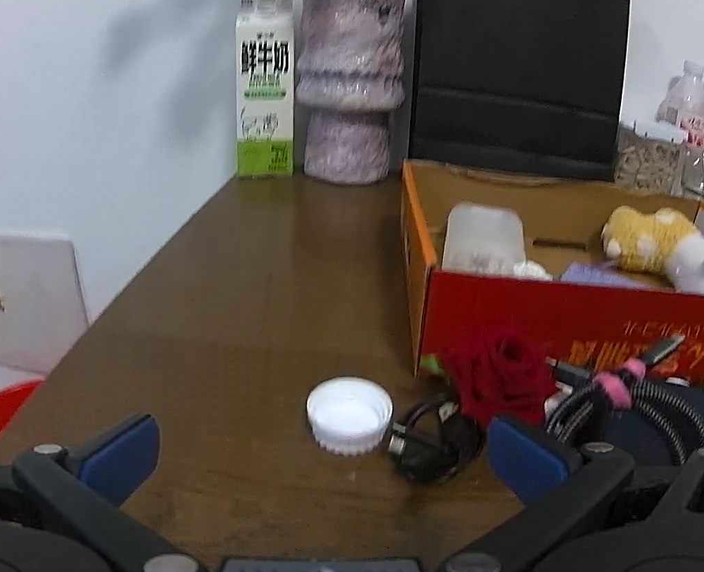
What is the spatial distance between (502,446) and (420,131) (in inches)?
20.68

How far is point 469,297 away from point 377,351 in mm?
81

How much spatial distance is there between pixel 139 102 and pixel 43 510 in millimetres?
780

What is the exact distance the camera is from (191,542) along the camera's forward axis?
190 mm

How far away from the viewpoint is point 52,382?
0.894 feet

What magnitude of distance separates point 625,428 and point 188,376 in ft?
0.79

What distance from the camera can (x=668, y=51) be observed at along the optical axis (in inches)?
23.92

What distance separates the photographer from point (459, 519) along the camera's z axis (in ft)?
0.69

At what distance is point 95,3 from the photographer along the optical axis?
65.1 centimetres

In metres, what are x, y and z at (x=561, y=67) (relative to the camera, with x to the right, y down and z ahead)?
(0.254, -0.261, 0.545)

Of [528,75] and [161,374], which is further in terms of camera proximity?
[528,75]

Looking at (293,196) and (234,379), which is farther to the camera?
(293,196)

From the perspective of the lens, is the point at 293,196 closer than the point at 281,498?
No

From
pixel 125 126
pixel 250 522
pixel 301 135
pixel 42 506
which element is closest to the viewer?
pixel 42 506

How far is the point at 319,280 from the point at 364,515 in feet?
0.74

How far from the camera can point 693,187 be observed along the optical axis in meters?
0.58

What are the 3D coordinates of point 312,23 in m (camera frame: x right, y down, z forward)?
(-0.044, -0.310, 0.555)

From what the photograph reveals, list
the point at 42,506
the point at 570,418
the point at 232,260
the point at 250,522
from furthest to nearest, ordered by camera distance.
1. the point at 232,260
2. the point at 570,418
3. the point at 250,522
4. the point at 42,506

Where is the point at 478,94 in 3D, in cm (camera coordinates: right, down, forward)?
(15.2, -22.8, 57.6)

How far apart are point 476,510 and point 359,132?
1.621ft

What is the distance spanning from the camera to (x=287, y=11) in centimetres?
58.0

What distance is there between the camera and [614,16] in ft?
1.65

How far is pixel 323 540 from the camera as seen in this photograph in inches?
7.79
